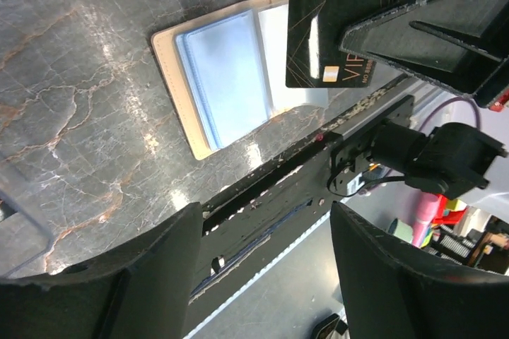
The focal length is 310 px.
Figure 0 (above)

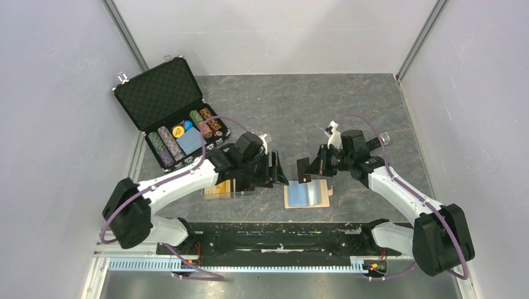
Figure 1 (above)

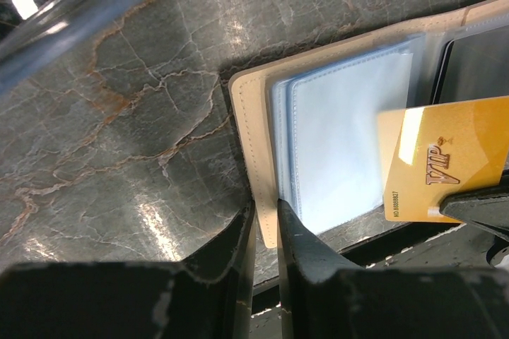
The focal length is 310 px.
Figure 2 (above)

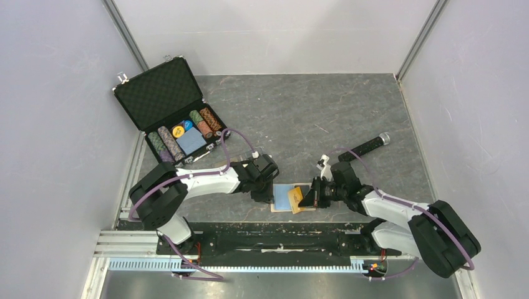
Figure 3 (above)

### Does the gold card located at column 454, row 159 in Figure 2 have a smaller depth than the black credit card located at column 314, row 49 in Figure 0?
Yes.

